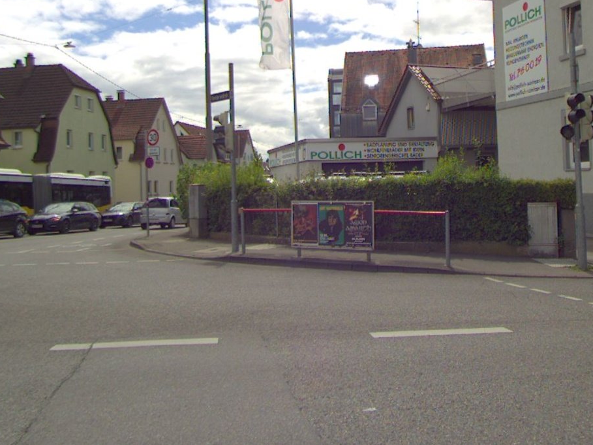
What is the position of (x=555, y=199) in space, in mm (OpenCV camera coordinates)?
(5396, -459, 13113)

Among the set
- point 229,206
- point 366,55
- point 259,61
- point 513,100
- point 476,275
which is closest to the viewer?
point 476,275

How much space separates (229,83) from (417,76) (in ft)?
45.5

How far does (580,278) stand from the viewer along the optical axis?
33.2 ft

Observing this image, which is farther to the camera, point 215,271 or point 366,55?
point 366,55

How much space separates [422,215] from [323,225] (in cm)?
223

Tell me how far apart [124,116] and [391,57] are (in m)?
25.9

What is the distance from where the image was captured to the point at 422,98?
2689cm

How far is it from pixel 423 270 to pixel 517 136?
1092 centimetres

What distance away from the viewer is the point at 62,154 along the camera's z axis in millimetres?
46273

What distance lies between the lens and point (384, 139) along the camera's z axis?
25.6 meters

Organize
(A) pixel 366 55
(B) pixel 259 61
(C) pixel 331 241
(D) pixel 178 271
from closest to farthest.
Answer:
1. (D) pixel 178 271
2. (C) pixel 331 241
3. (B) pixel 259 61
4. (A) pixel 366 55

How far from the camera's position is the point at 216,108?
49.5 ft

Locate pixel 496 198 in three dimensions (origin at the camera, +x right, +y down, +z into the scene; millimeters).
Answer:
(4200, -483, 13311)

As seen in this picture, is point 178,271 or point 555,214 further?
point 555,214

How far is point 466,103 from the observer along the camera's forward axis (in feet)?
86.2

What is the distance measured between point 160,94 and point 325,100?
58.4 feet

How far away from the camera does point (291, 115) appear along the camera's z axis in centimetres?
2520

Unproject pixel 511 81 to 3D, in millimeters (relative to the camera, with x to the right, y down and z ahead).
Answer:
(7077, -4446, 20497)

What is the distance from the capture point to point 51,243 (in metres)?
20.2

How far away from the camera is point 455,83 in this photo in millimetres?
24143

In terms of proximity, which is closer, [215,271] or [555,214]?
[215,271]

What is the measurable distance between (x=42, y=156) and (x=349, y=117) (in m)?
22.6
